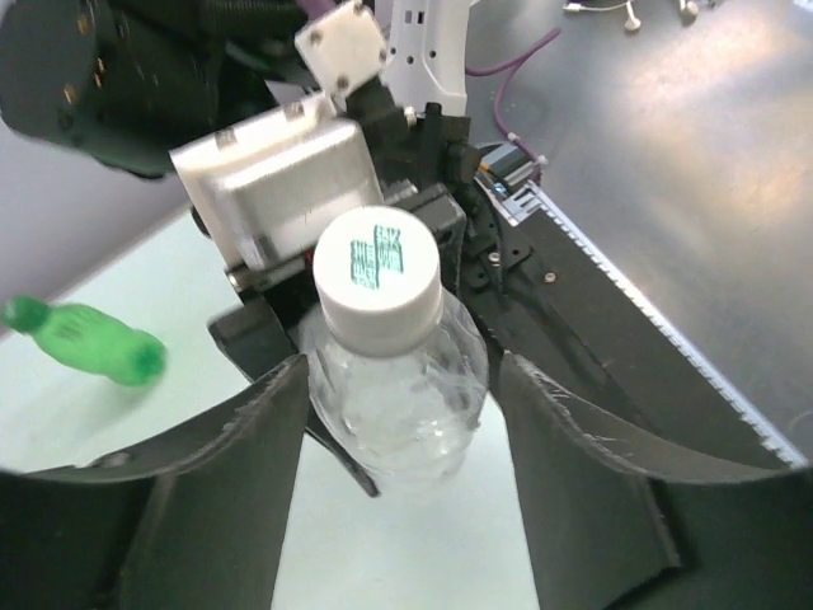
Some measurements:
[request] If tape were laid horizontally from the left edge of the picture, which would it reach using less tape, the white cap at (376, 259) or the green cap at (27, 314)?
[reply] the green cap
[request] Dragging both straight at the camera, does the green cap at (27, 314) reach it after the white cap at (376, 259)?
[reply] yes
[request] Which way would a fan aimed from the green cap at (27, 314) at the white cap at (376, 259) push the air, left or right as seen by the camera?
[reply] right
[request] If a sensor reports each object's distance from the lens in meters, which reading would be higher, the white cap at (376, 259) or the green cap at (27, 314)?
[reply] the green cap
